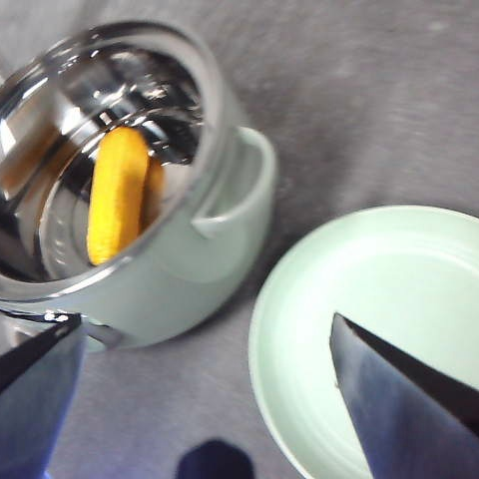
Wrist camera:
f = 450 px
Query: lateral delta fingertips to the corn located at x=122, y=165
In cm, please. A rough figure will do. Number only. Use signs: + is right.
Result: -7
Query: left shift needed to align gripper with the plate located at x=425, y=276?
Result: No
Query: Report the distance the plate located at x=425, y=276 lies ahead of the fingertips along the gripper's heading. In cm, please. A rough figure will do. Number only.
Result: 17
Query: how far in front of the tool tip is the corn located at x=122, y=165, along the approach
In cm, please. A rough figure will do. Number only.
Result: 25
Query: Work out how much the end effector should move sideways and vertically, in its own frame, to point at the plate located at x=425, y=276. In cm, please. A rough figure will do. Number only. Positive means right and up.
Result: (15, -7)
